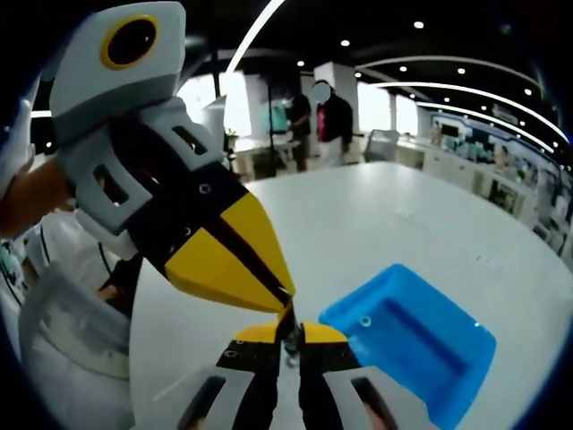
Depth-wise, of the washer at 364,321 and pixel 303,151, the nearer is the washer at 364,321.
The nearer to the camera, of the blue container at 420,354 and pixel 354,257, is the blue container at 420,354.
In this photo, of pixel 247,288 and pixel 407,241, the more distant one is pixel 407,241.
